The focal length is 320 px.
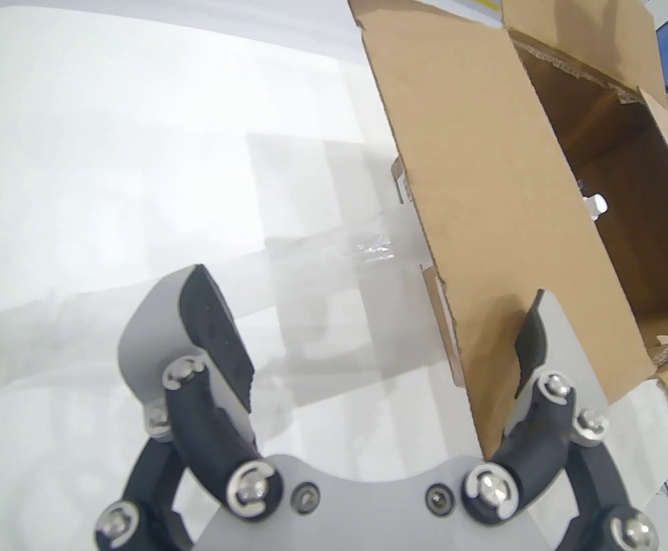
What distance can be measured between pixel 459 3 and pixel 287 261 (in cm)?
256.6

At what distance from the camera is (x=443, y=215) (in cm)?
13.0

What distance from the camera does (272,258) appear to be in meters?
0.264

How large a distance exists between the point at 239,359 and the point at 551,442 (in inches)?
3.68

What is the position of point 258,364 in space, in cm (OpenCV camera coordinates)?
(-5.4, 6.4, 23.6)

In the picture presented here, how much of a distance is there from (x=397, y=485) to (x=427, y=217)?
97mm

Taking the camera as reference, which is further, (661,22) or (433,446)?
(661,22)

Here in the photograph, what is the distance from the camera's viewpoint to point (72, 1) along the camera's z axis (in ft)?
3.087

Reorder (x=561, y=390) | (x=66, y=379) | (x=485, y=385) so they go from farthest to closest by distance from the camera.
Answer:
(x=66, y=379), (x=485, y=385), (x=561, y=390)

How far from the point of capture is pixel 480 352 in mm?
121

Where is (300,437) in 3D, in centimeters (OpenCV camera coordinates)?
(-2.4, 11.6, 22.9)

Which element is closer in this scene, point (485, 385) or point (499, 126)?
point (485, 385)

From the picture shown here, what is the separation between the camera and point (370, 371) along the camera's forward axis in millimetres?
261

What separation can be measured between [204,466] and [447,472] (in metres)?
0.052

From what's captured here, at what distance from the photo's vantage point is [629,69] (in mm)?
249

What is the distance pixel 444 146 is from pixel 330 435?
8.20 inches

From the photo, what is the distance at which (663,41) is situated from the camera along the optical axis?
253.0 cm

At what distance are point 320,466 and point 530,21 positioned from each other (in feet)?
1.151

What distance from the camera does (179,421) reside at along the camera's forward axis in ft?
0.256

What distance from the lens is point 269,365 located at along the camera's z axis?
0.238m

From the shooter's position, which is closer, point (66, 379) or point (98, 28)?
point (66, 379)

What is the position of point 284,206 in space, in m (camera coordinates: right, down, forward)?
(-0.043, -0.060, 0.282)

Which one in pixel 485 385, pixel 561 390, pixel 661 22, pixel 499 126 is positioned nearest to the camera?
pixel 561 390
